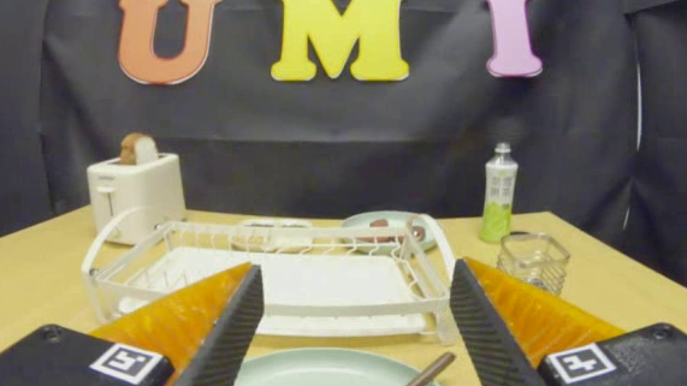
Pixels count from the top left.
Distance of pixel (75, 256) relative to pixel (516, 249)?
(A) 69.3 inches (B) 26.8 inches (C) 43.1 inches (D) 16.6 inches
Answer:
(B) 26.8 inches
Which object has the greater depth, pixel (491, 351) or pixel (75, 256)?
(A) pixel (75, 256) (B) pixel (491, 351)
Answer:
(A) pixel (75, 256)
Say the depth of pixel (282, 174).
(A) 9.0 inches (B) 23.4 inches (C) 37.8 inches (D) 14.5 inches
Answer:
(C) 37.8 inches
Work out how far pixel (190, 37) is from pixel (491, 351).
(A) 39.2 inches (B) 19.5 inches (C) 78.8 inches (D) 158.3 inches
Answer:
(A) 39.2 inches
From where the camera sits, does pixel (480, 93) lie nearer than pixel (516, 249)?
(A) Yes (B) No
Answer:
(B) No
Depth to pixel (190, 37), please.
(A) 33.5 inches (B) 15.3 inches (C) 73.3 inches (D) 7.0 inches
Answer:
(A) 33.5 inches
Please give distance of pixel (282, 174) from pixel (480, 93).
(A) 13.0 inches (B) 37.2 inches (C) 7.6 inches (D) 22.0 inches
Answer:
(D) 22.0 inches
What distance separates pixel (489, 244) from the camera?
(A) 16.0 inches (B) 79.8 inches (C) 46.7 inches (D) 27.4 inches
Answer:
(D) 27.4 inches
